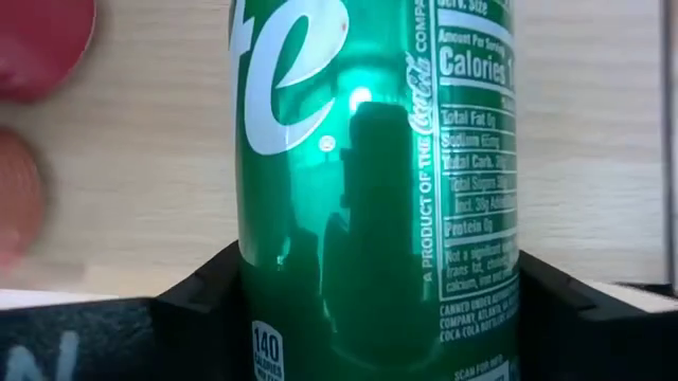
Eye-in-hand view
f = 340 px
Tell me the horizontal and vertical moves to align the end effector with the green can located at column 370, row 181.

0.5 cm to the left / 3.6 cm up

